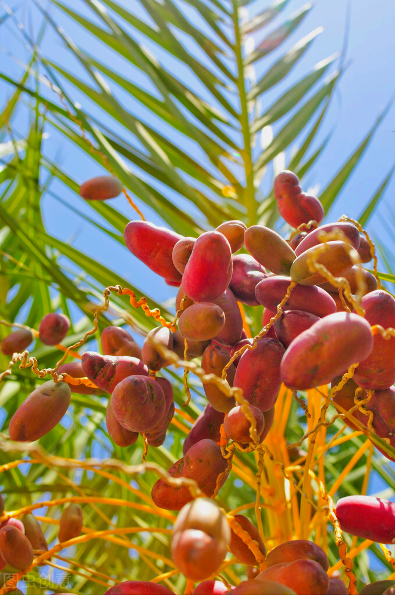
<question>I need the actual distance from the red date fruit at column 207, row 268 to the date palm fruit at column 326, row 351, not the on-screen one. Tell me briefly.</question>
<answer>roughly 89mm</answer>
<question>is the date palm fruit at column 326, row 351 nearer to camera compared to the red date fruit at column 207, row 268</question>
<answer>yes</answer>
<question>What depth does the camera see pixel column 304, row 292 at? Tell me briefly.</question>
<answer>Close to 365mm.</answer>
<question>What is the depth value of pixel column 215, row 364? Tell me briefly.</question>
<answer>It's about 380mm away.</answer>
